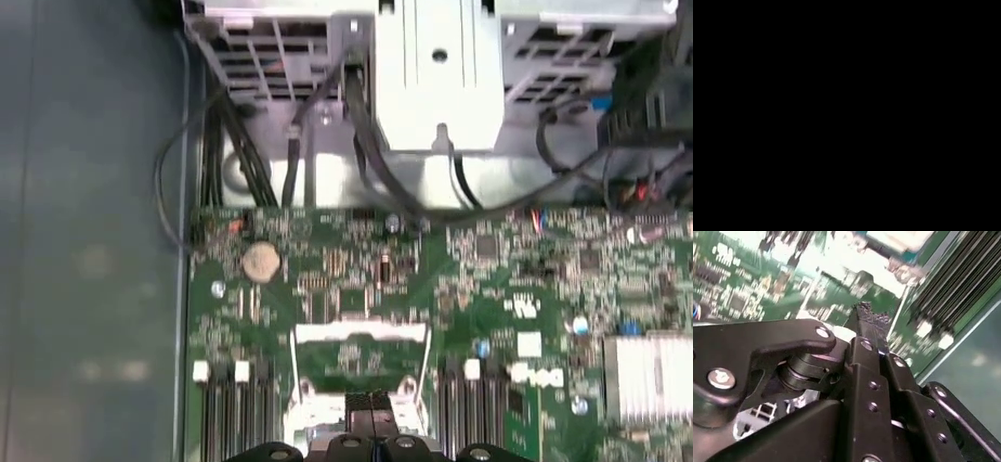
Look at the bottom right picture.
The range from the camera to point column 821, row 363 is 11 cm.
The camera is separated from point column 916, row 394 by 10 cm.
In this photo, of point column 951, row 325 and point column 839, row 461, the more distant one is point column 951, row 325.
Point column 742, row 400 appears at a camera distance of 7 cm.
